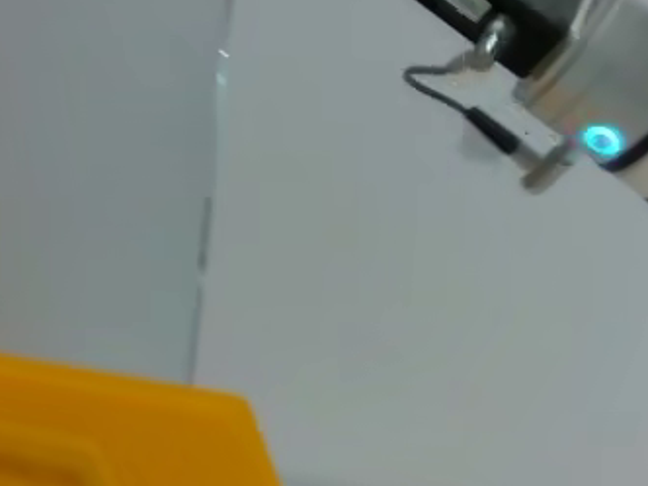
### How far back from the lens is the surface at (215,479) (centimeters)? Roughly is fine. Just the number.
55

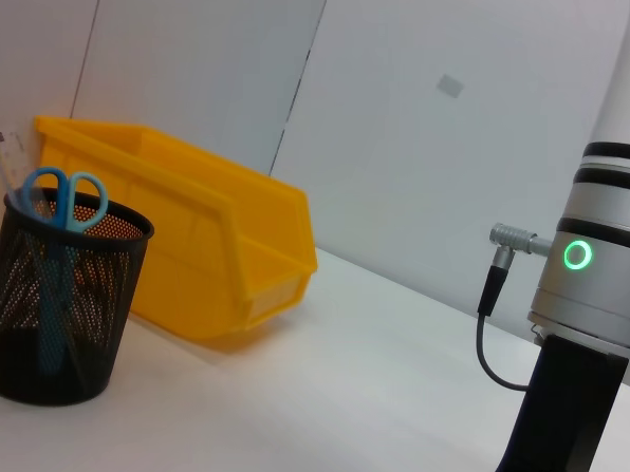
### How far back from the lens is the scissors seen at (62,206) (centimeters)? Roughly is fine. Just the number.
39

